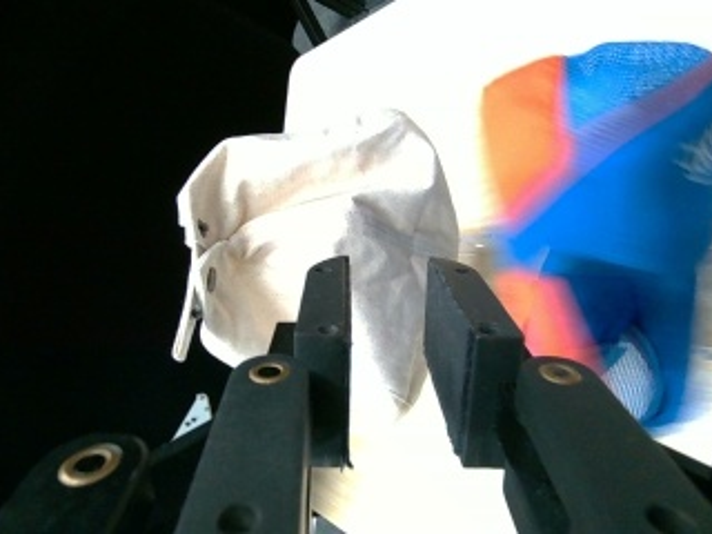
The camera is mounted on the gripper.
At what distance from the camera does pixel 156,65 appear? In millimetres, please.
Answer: around 1222 millimetres
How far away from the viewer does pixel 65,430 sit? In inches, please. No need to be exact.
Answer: around 42 inches
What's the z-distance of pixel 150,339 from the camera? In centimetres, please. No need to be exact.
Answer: around 118 centimetres
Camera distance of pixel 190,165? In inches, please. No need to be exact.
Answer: around 50 inches
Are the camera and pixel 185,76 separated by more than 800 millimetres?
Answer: yep
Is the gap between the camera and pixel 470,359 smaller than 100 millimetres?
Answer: yep
